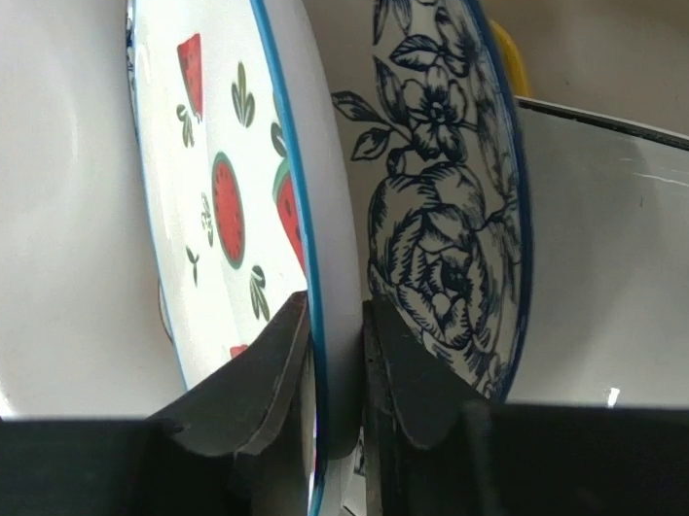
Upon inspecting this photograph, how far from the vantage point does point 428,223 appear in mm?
149

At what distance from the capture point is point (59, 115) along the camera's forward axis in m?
0.256

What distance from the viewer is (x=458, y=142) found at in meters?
0.148

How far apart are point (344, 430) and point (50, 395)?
0.198 metres

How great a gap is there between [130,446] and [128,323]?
0.927ft

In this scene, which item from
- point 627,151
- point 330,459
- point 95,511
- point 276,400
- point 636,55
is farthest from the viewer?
point 636,55

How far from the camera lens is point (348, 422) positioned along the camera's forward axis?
0.397 ft

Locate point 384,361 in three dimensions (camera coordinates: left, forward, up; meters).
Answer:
(-0.006, 0.099, -0.016)

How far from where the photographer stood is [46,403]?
26.7cm

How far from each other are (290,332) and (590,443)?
8.4 cm

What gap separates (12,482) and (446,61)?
0.436 ft

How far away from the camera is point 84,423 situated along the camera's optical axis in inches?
1.37

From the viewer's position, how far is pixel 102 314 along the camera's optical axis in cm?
29.3

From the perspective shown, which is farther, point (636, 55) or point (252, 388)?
point (636, 55)

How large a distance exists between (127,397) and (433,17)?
21.4cm

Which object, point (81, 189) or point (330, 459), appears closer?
point (330, 459)

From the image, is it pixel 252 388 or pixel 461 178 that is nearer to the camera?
pixel 252 388

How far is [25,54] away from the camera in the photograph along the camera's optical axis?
0.238 m

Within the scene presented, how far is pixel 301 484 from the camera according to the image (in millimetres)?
108

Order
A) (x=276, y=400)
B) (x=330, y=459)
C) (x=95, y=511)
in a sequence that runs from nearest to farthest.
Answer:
(x=95, y=511) → (x=276, y=400) → (x=330, y=459)

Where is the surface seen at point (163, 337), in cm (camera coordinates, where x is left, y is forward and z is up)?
(9.0, 31.0, -3.9)

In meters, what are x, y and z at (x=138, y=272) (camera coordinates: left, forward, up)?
(0.100, 0.303, -0.007)
